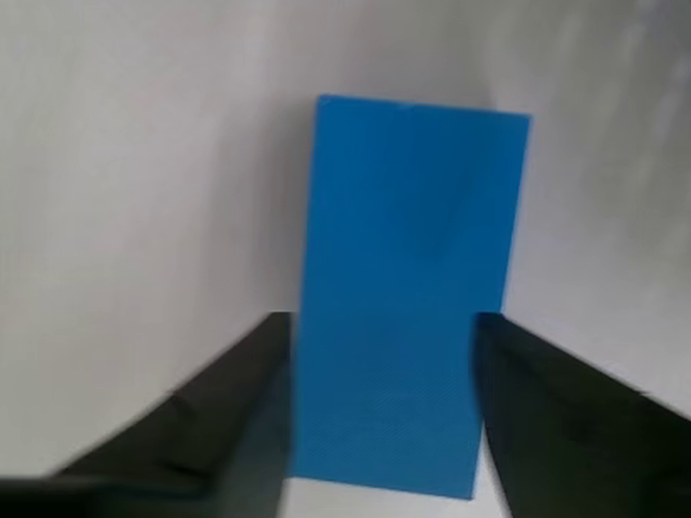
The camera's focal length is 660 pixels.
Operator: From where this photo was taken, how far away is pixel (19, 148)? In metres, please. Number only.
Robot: 0.171
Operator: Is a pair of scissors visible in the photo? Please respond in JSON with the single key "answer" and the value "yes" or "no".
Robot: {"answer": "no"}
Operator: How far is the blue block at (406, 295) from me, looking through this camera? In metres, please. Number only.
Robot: 0.133
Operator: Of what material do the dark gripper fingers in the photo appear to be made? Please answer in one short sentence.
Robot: They appear to be made of plastic or rubber.
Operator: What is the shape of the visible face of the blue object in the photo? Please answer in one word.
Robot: Rectangle
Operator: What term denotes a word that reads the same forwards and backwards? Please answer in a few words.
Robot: A palindrome
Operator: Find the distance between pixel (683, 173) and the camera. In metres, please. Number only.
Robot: 0.166
